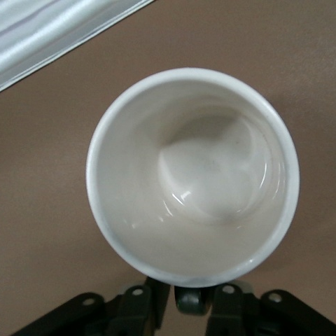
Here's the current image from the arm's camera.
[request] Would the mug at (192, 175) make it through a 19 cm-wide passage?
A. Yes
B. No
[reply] A. Yes
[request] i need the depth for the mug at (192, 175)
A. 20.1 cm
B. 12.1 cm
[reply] A. 20.1 cm
